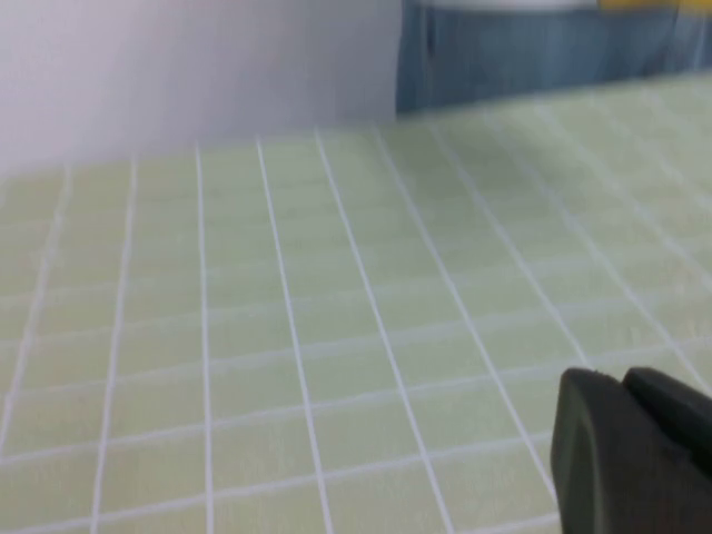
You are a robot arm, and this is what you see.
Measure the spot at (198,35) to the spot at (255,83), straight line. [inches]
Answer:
Roughly 2.9 inches
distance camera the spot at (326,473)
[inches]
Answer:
Roughly 12.0 inches
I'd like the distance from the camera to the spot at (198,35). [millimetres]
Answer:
Roughly 677 millimetres
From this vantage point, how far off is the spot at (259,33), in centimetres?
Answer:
Roughly 68.6 centimetres
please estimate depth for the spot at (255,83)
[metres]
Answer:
Roughly 0.715 metres
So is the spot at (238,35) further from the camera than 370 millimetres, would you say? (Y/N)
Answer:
Y
